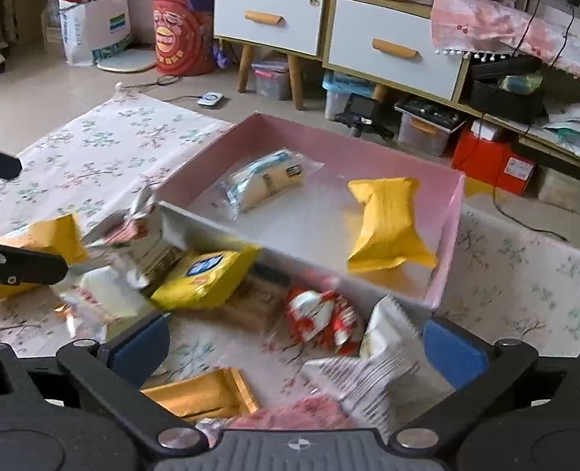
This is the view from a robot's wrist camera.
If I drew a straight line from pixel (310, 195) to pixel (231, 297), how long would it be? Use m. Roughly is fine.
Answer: 0.17
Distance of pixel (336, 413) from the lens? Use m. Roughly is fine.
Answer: 0.23
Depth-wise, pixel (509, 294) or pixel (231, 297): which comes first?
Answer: pixel (231, 297)
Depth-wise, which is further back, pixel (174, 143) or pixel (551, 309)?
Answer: pixel (174, 143)
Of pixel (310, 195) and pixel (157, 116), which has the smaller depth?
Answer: pixel (310, 195)
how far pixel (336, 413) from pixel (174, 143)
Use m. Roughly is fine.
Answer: 0.38
